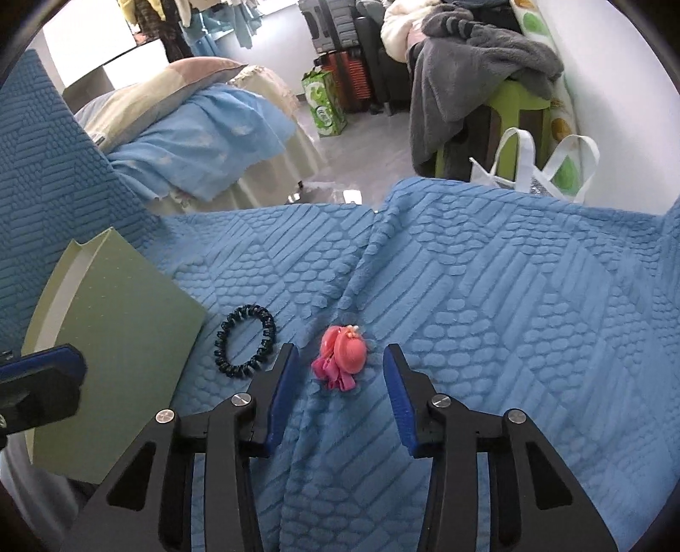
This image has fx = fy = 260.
Operator: depth check: the spot at (396, 186) vs the pale green box at (115, 314), which is farther
Reply in plain English. Not visible? Then just say unknown.
Robot: From the camera's viewpoint, the farther of the spot at (396, 186) and the pale green box at (115, 314) is the spot at (396, 186).
Operator: Need to know the nearer one: the spot at (142, 191) or the pink hair clip at (343, 356). Reply in plain English. Not visible? Then just say unknown.
Robot: The nearer to the camera, of the spot at (142, 191) and the pink hair clip at (343, 356), is the pink hair clip at (343, 356).
Operator: depth from camera for the spot at (137, 268)
Reply in plain English.
Robot: The distance between the lens and the spot at (137, 268) is 0.133 m.
